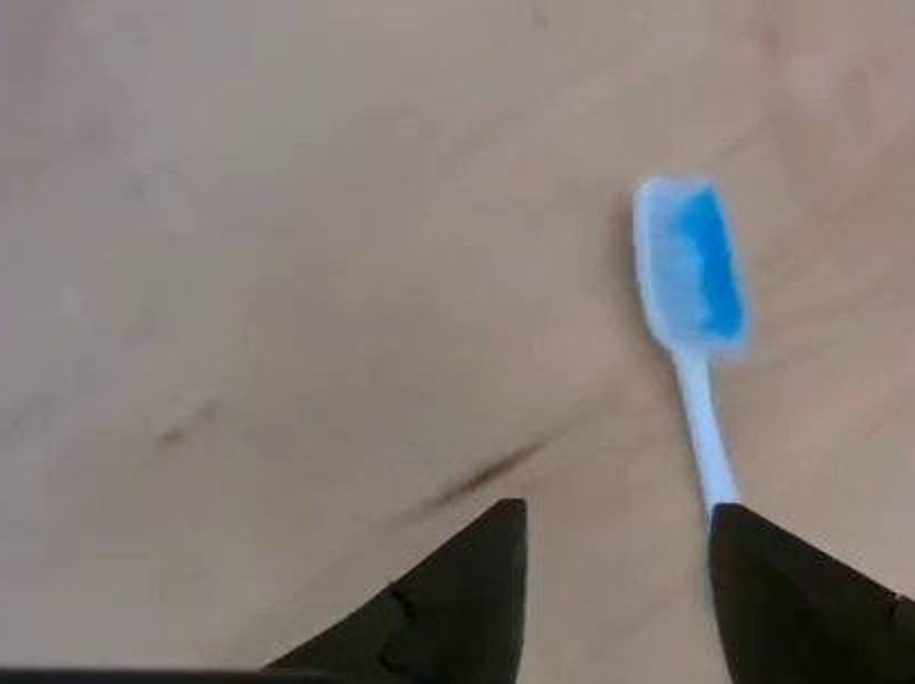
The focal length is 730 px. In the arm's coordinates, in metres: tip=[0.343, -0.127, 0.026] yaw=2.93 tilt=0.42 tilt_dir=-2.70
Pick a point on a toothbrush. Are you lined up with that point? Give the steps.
Toothbrush: at (690, 285)
Spot straight below the gripper: (550, 489)
Error right in the picture ≈ 0.026 m
Error up in the picture ≈ 0.038 m
Picture right, in the arm's axes = (cos(yaw), sin(yaw)) = (cos(2.93), sin(2.93)) = (-0.978, 0.210)
Picture up, in the arm's axes = (-sin(yaw), cos(yaw)) = (-0.210, -0.978)
Move = error right × picture right + error up × picture up = 0.026 × (-0.978, 0.210) + 0.038 × (-0.210, -0.978) = (-0.033, -0.032) m
Goal = tip + move = (0.343, -0.127) + (-0.033, -0.032) = (0.310, -0.159) m
Length of the move = √((-0.033)² + (-0.032)²) = 0.046 m
Lined up (within 0.02 m)? 0.046 ≥ 0.02, so no
